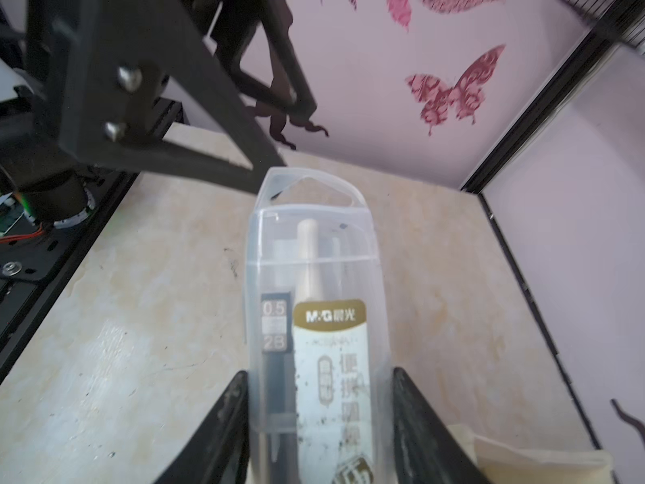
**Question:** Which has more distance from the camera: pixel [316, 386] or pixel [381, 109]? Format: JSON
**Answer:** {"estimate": "pixel [381, 109]"}

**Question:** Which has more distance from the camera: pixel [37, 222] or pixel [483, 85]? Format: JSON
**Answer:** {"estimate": "pixel [483, 85]"}

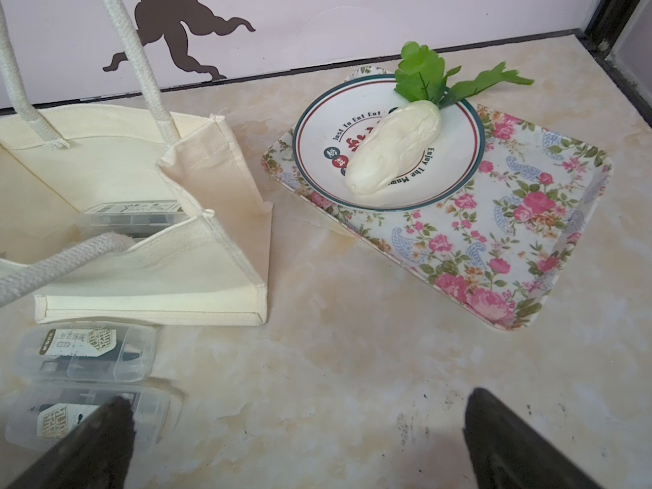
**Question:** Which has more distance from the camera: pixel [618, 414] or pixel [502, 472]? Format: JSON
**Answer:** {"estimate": "pixel [618, 414]"}

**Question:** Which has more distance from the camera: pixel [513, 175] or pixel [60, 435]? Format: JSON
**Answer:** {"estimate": "pixel [513, 175]"}

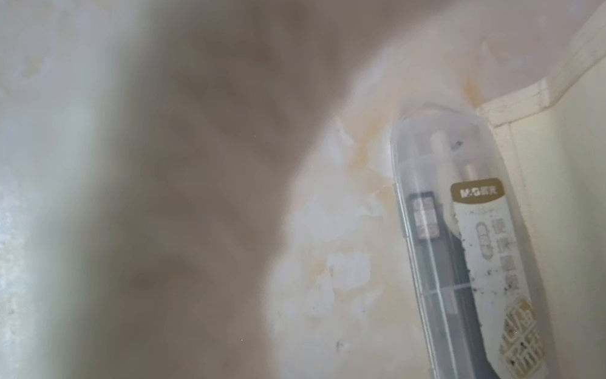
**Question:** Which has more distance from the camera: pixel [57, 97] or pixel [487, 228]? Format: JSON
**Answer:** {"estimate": "pixel [57, 97]"}

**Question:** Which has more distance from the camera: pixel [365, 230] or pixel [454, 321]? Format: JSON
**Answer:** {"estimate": "pixel [365, 230]"}

